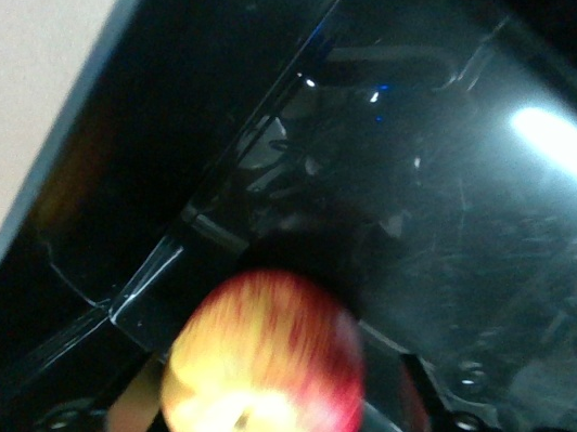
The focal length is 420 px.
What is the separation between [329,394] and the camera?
0.435 feet

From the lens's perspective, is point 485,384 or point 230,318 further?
point 485,384

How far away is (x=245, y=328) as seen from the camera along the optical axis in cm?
13.3

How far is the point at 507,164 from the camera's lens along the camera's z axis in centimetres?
15.3

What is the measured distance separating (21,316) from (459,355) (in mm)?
168

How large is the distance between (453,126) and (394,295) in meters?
0.074

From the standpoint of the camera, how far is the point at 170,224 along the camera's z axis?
191mm

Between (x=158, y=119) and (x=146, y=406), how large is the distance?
97mm

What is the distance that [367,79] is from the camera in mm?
154

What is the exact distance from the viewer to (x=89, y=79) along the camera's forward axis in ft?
0.237

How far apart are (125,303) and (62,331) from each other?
3.2 centimetres

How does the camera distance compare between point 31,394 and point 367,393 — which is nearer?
point 31,394

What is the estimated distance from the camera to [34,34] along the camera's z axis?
0.184m

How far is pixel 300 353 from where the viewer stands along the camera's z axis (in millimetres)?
132

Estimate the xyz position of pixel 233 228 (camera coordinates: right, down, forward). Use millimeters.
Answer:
(-24, 6, 186)

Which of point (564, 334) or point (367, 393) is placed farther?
point (367, 393)

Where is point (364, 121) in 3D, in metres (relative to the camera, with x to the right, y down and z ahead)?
(0.029, -0.036, 0.159)

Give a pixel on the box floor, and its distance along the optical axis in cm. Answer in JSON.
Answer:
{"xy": [475, 231], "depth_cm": 16.3}
